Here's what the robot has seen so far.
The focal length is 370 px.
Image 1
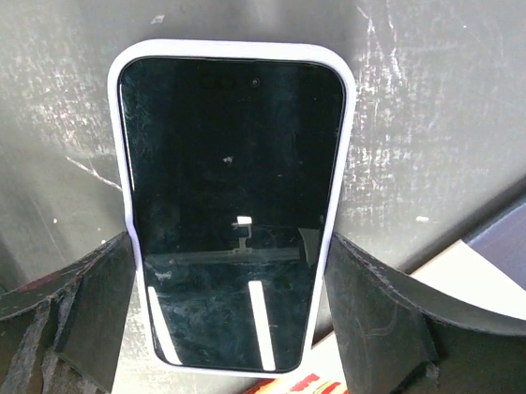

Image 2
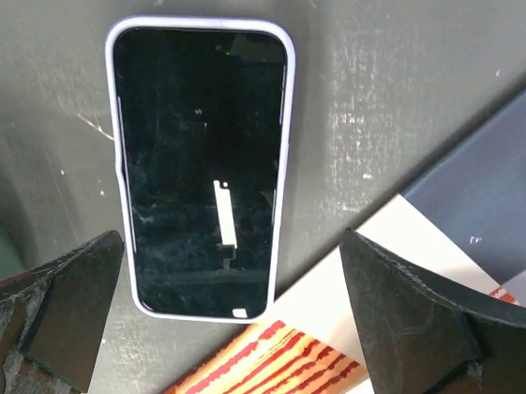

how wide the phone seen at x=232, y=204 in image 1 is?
3.0 inches
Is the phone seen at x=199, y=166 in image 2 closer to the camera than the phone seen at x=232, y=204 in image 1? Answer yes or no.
No
